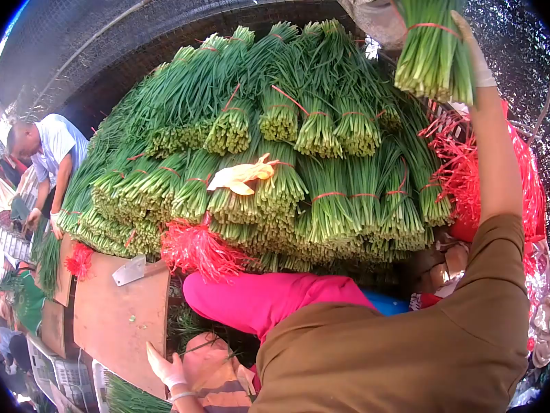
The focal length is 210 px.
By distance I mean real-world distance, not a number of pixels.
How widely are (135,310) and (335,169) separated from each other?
2.382 feet

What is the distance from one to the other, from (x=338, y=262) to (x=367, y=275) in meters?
0.16

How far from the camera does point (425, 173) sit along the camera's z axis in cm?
43.1

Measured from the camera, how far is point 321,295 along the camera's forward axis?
450 millimetres

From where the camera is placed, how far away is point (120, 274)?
1.865 ft

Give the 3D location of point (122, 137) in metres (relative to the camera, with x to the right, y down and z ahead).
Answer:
(-0.663, -0.299, 0.709)

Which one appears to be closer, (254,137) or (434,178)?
(434,178)

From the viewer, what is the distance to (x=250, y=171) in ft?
1.53

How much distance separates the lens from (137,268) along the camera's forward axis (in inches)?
22.40

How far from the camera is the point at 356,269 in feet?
2.43

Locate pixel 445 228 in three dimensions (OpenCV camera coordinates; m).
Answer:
(0.501, 0.063, 0.471)

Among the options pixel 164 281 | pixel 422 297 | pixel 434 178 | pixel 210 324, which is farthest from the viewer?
pixel 210 324

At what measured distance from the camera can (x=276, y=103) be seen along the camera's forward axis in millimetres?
534

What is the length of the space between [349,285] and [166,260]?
0.50 m

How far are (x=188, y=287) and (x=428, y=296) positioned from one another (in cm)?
65.0

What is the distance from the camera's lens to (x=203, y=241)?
46.5 cm

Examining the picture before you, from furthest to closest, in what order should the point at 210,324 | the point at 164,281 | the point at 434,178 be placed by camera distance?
the point at 210,324 > the point at 164,281 > the point at 434,178

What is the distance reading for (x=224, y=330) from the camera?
0.70 m

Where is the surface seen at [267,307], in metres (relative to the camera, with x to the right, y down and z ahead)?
(-0.017, 0.231, 0.447)

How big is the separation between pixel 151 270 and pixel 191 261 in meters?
0.20

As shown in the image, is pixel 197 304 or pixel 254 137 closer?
pixel 197 304

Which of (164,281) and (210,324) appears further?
(210,324)

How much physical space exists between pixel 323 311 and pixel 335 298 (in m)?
0.08
